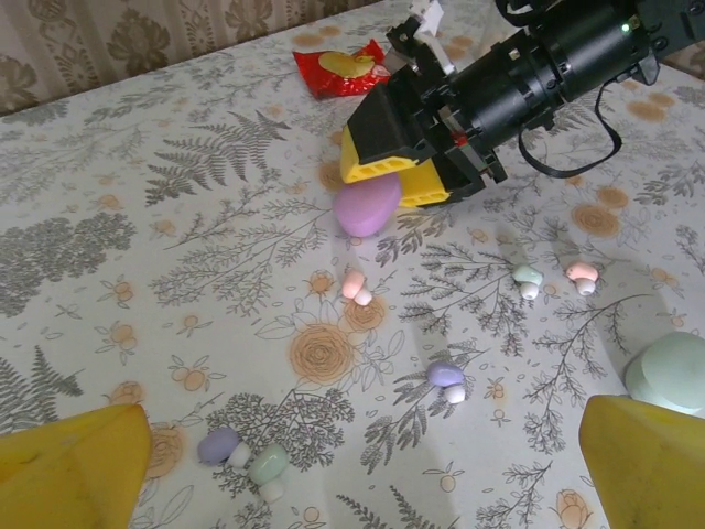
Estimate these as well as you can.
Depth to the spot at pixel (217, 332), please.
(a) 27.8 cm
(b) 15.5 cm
(a)
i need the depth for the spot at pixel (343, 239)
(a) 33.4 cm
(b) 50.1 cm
(a)
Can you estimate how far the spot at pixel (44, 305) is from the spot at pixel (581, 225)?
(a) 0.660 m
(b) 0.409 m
(b)
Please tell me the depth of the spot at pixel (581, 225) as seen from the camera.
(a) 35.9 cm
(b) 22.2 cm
(a)
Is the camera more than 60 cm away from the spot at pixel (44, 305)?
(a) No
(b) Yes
(a)
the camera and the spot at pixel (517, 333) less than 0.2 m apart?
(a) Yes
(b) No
(b)
